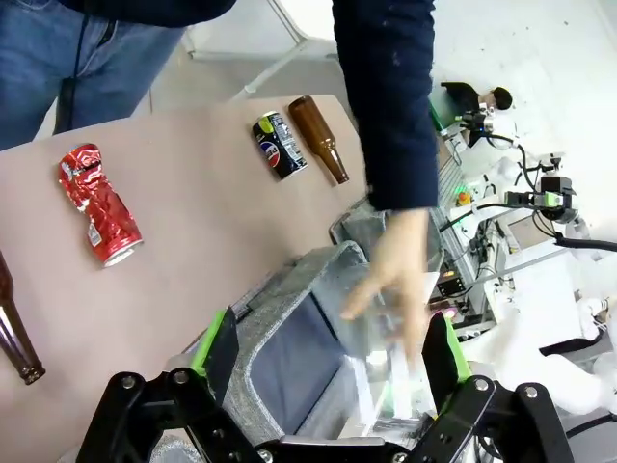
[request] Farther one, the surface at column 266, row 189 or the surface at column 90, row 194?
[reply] The surface at column 266, row 189, I'd say.
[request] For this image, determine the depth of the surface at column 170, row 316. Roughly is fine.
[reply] Depth: 0.35 metres.
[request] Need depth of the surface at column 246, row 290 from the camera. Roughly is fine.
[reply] I'd estimate 0.43 metres.
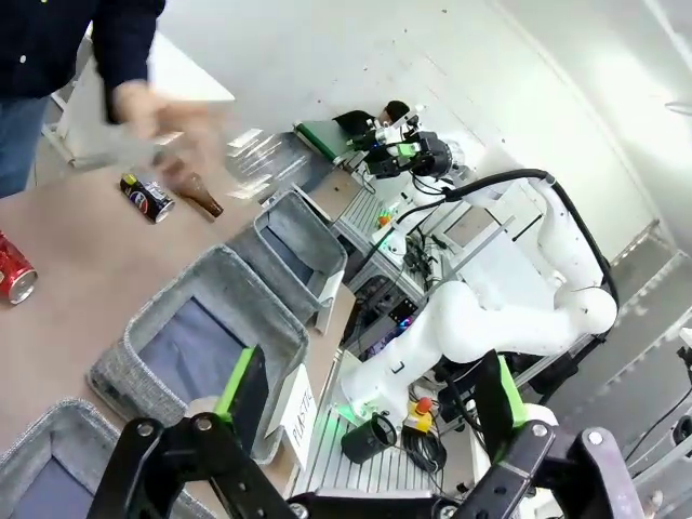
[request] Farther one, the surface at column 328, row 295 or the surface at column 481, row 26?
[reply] The surface at column 481, row 26, I'd say.
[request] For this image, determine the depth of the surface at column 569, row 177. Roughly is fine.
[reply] Depth: 2.72 metres.
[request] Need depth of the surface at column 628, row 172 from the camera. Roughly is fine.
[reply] I'd estimate 2.65 metres.
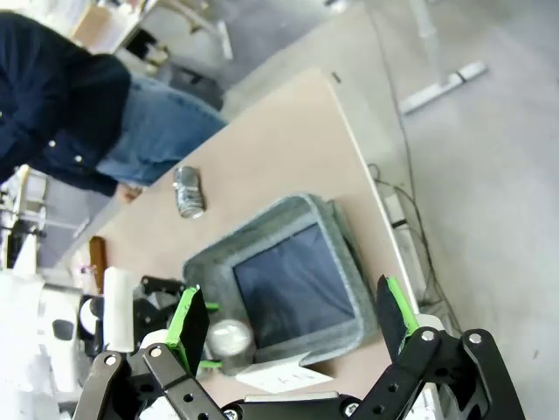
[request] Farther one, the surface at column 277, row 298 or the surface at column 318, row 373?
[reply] The surface at column 277, row 298, I'd say.
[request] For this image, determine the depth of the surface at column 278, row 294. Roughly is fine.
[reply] Depth: 0.48 metres.
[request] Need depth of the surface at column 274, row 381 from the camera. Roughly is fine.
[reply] I'd estimate 0.43 metres.
